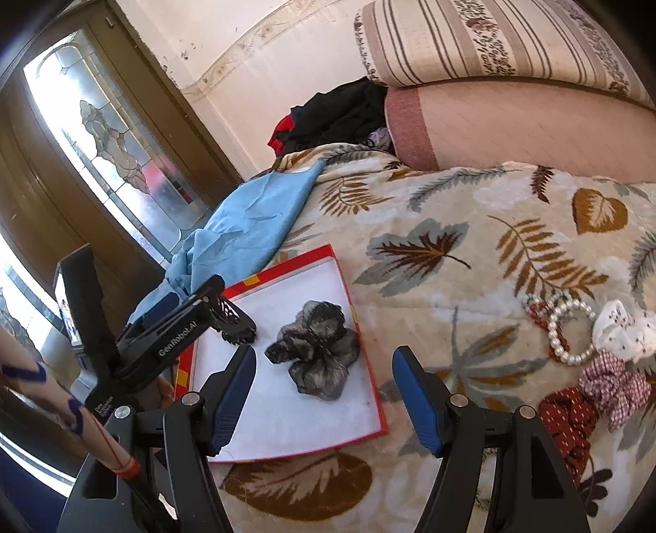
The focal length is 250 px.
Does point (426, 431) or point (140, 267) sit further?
point (140, 267)

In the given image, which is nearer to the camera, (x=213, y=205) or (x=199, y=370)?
(x=199, y=370)

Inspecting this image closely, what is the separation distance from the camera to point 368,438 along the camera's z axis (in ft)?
0.643

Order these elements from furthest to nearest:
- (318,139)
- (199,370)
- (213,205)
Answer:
(213,205), (318,139), (199,370)

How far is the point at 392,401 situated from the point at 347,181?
0.450m

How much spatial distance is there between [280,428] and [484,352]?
219 millimetres

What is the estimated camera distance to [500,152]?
35.6cm

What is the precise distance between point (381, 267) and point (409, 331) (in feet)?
0.357

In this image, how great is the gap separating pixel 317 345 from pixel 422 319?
0.115 m

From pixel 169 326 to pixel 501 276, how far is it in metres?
0.322

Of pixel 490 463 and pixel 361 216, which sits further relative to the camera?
pixel 361 216

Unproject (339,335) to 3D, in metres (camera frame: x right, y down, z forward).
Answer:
(0.015, 0.050, 0.235)

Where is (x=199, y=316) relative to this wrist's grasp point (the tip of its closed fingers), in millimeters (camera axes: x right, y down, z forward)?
(-89, -13, 32)

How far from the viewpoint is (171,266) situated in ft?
2.012

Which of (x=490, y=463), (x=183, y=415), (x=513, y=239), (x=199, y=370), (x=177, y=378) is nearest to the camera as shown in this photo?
(x=183, y=415)

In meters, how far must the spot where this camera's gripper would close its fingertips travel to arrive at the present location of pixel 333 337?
0.104

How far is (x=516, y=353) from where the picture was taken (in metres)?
0.181

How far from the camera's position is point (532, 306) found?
19.7 cm

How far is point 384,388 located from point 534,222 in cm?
29.8

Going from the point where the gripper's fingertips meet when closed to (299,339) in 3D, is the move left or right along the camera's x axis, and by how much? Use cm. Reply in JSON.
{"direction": "left", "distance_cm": 2.5}

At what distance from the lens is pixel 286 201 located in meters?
0.552

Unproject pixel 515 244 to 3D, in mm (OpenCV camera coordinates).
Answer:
(243, -48, 248)

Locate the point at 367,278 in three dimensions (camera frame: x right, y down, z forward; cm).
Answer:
(5.8, -0.6, 32.9)

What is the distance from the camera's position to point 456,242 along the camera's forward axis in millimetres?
297

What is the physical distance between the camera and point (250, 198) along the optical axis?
64.5 centimetres

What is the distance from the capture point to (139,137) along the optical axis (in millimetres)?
718

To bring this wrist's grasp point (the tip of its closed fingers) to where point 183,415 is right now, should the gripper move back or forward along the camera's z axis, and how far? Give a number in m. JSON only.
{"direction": "back", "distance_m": 0.066}
